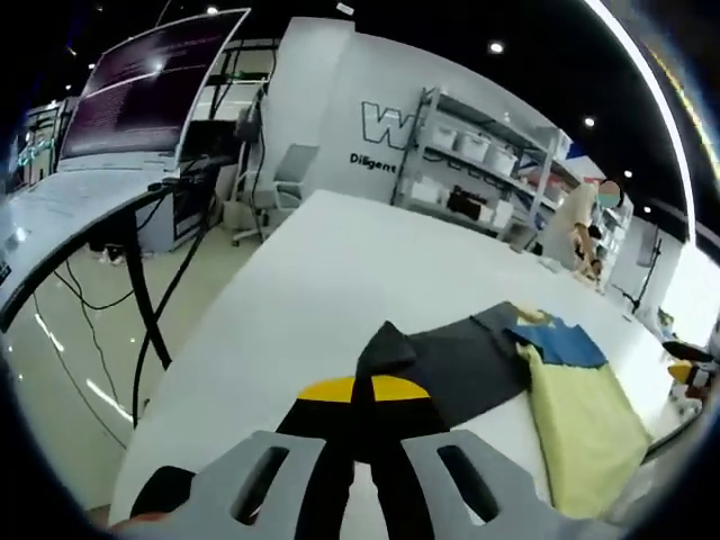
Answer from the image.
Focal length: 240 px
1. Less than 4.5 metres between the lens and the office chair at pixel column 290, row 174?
Yes.
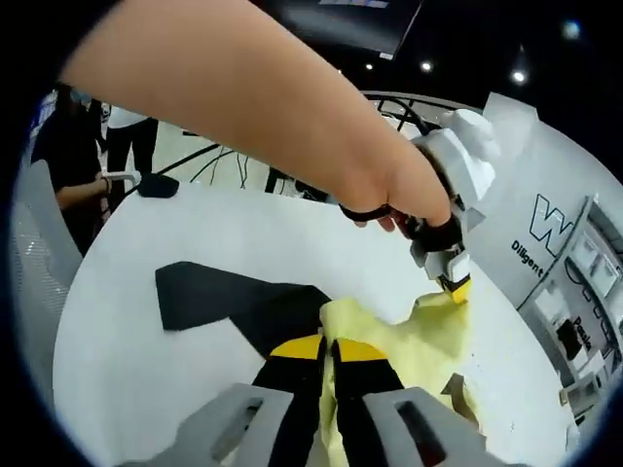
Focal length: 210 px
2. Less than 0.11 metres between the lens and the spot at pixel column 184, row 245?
No.
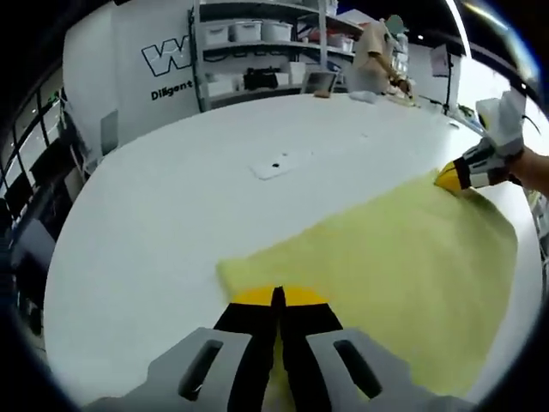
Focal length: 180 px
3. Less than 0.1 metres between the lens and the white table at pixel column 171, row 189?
No.
